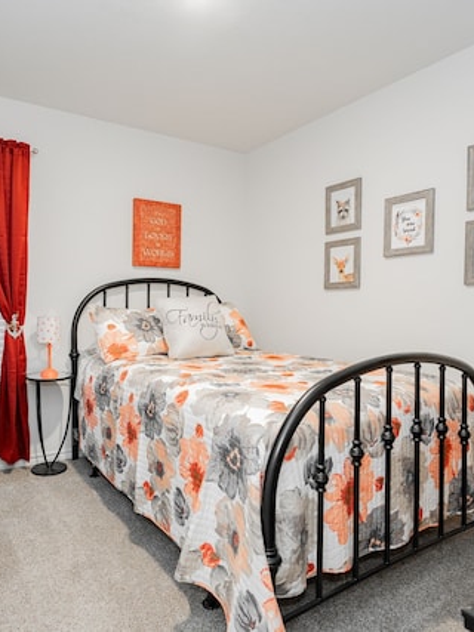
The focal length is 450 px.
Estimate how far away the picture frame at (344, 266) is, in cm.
303.9
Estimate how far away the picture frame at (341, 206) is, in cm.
303.7
